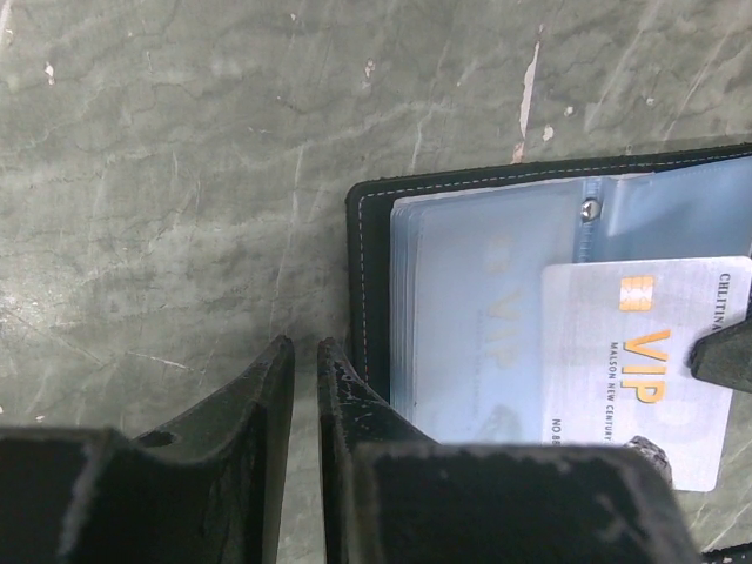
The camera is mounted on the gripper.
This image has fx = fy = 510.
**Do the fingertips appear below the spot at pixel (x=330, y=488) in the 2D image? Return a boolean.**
False.

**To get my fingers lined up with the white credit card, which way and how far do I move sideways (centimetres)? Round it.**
10 centimetres to the right to line up with the white credit card.

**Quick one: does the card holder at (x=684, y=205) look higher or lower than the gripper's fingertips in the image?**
The card holder at (x=684, y=205) is higher in the image.

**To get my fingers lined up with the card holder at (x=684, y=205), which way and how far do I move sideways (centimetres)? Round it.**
12 centimetres to the right to line up with the card holder.

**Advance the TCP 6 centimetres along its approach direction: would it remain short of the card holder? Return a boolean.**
false

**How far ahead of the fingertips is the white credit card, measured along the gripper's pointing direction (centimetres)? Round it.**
1 centimetre or so.

